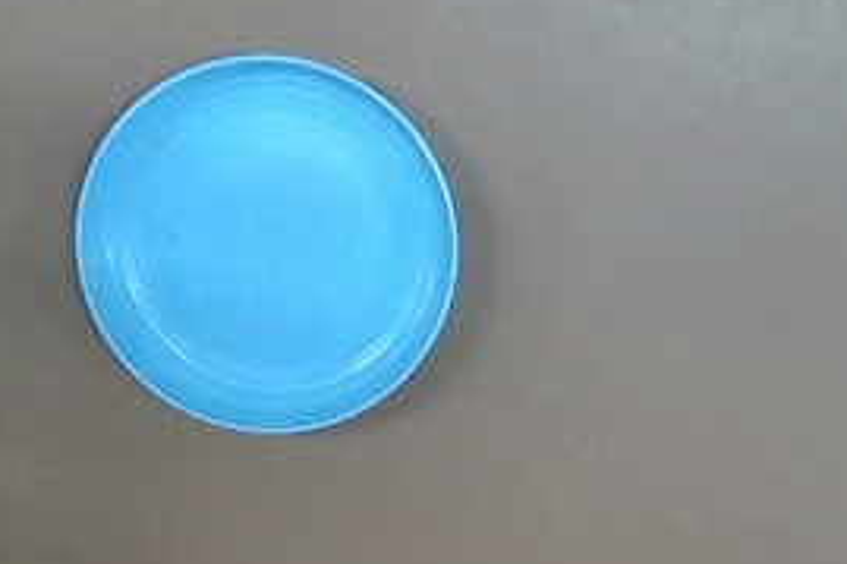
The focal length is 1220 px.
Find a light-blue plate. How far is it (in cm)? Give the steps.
Pixel: (269, 228)
Edge pixels: (77, 245), (458, 245)
Size in the image = 458 - 77 = 381 px
Physical size ≈ 19.8 cm
Distance = focal length × physical size / size in the image = 1220 × 19.8 / 381 = 63.4 cm
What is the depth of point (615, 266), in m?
0.65
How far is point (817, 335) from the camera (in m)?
0.66
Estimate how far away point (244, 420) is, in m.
0.65
